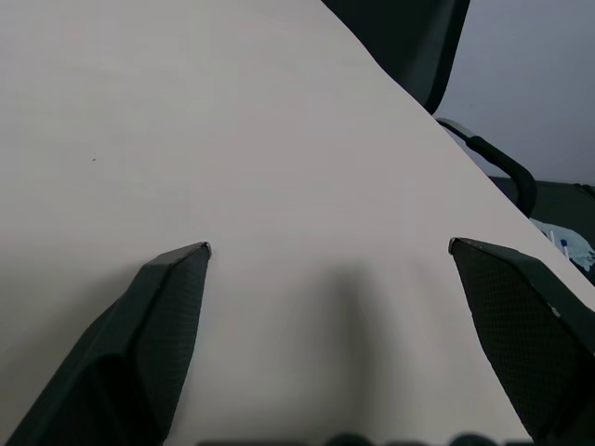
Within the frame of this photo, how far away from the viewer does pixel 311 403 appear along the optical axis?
9.1 cm

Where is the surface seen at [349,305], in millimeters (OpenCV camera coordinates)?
(18, 26, 116)

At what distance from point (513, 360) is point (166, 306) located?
7.0cm

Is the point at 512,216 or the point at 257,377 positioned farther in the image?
the point at 512,216

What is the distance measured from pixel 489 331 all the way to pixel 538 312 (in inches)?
0.77

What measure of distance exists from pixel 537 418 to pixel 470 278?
34mm

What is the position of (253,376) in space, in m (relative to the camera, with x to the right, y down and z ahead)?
(-0.010, 0.039, 0.091)

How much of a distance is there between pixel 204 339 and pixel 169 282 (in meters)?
0.028

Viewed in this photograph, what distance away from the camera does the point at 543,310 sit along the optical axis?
0.213ft

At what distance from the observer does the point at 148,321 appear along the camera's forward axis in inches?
2.49

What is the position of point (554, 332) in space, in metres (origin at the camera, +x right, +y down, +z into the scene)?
(0.045, 0.019, 0.063)

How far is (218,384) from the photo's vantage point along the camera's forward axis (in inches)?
3.44

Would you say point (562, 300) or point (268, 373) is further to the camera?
point (268, 373)

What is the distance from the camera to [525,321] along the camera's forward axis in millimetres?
70

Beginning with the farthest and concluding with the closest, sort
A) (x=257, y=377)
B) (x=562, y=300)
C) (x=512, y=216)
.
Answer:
(x=512, y=216)
(x=257, y=377)
(x=562, y=300)

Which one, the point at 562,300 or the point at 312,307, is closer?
the point at 562,300

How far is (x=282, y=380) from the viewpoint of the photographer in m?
0.093

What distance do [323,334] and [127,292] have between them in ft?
0.190

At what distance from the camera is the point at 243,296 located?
10.6cm

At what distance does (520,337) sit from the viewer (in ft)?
0.234

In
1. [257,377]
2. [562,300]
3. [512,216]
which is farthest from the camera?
[512,216]

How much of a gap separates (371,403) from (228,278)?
52 millimetres

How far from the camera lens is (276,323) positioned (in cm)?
10.4
